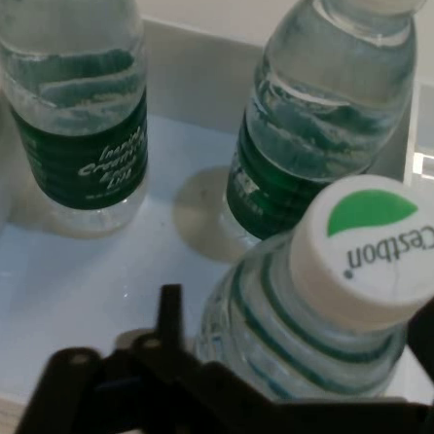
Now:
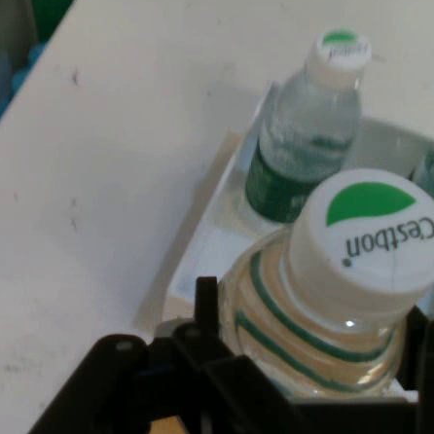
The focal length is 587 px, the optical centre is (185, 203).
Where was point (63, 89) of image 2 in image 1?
out of view
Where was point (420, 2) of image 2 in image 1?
out of view
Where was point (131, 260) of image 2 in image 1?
out of view
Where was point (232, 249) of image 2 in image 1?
[33, 253]
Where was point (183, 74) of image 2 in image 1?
out of view
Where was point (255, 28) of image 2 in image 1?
out of view
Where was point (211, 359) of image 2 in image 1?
on the gripper
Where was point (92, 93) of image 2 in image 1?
out of view
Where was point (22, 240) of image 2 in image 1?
out of view
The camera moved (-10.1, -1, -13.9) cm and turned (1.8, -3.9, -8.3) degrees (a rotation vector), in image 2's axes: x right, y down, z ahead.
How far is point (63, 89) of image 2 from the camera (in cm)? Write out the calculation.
Match in image 1: out of view, so can't triangulate
Depth by eye ≈ 53.8 cm
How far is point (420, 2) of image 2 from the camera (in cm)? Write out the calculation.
Match in image 1: out of view, so can't triangulate
Depth by eye ≈ 62.9 cm
